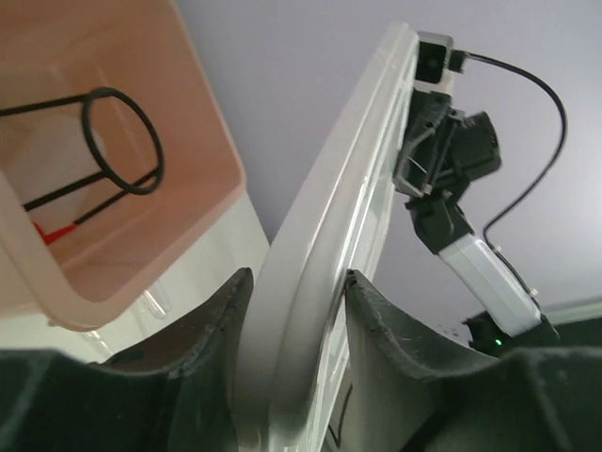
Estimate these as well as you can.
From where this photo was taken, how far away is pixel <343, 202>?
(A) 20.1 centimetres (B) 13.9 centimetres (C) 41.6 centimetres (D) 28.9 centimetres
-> (B) 13.9 centimetres
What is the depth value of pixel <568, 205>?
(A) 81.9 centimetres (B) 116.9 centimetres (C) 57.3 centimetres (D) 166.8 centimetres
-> (A) 81.9 centimetres
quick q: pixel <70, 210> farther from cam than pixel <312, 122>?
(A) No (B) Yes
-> (A) No
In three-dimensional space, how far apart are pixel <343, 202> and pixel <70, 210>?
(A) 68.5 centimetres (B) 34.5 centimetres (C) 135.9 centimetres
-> (B) 34.5 centimetres
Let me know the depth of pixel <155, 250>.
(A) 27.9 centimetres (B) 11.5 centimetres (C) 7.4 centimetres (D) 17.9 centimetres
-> (A) 27.9 centimetres
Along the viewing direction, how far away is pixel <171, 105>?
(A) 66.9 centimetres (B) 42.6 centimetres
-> (B) 42.6 centimetres
